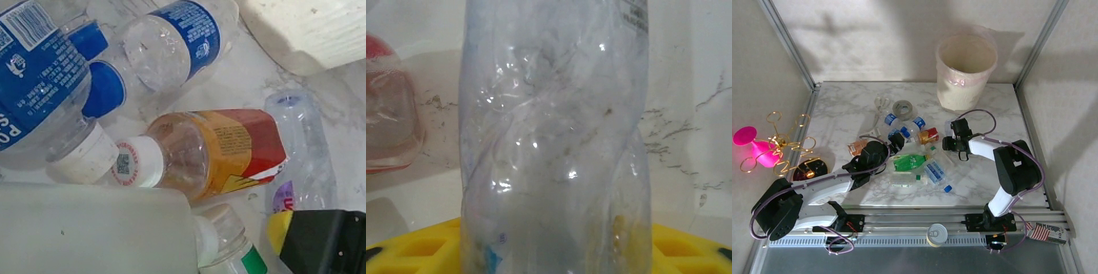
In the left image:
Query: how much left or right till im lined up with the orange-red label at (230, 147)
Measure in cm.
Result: Probably 4.1 cm right.
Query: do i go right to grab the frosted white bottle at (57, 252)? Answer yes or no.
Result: No.
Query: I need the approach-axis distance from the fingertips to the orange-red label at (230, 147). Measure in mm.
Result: Looks like 138 mm.
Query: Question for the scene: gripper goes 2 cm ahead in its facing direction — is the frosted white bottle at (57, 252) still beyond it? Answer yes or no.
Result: Yes.
